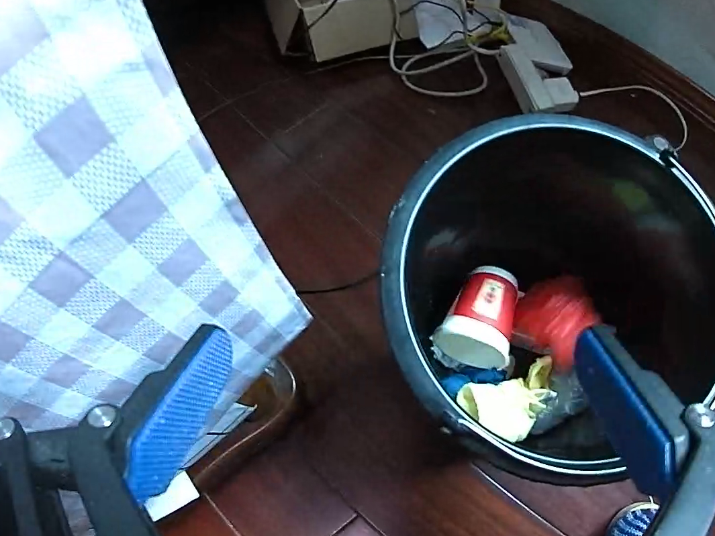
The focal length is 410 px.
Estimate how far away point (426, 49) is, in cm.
69.2
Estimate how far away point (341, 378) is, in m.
0.408
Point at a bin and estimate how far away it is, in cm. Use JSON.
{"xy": [539, 196], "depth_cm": 33.2}
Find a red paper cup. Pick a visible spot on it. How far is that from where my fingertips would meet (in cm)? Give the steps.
Where the fingertips would meet: pixel (397, 318), depth ≈ 13.1 cm
Red paper cup: pixel (476, 329), depth ≈ 33.4 cm
Forward = object depth - fingertip depth = 33.4 - 13.1 = 20.3 cm
Right of the fingertips ≈ 6.6 cm
Down from the fingertips ≈ 6.6 cm
Total distance = √(forward² + right² + down²) = √(20.3² + 6.6² + 6.6²) = 22.3 cm
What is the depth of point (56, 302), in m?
0.081
